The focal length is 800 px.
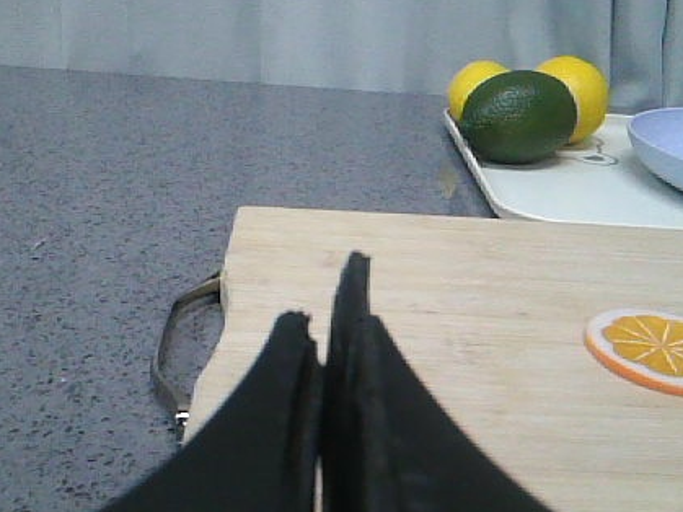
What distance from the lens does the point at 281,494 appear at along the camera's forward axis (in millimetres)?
69

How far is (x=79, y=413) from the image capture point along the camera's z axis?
0.270 meters

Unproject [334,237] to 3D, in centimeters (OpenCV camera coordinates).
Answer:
(-0.3, -0.9, 38.1)

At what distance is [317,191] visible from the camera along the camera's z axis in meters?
0.486

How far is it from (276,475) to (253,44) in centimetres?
69.0

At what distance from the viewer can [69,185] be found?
0.465 m

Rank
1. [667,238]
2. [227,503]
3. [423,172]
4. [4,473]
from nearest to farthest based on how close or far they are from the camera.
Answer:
[227,503], [4,473], [667,238], [423,172]

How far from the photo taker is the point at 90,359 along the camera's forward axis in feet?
0.984

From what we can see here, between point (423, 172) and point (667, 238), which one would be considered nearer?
point (667, 238)

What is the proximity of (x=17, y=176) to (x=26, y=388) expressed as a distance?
0.743 feet

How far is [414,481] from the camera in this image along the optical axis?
0.238 feet

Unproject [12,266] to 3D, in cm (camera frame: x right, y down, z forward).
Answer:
(-14.9, 0.4, 36.4)

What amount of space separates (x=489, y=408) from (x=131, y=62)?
1.845 ft

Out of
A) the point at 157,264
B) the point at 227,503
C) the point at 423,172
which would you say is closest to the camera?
the point at 227,503

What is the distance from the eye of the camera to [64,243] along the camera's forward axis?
0.390 meters

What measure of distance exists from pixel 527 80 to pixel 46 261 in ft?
1.102

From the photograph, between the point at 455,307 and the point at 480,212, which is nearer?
the point at 455,307

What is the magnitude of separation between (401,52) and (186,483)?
70.6 centimetres

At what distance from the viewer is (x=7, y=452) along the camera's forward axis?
0.250m

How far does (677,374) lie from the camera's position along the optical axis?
0.287m

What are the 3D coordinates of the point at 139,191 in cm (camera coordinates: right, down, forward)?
(-11.7, -3.7, 46.3)

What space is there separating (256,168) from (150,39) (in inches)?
10.58

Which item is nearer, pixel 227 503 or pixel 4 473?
pixel 227 503
